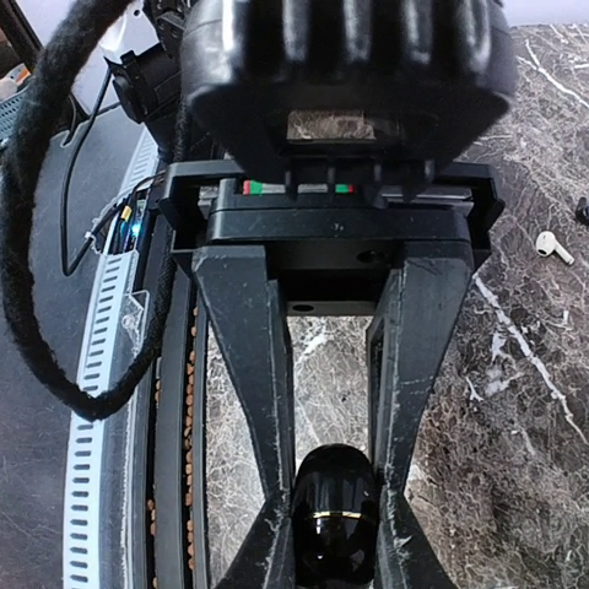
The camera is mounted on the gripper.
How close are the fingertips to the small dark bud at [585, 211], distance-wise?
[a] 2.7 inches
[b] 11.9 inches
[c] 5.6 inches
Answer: [b] 11.9 inches
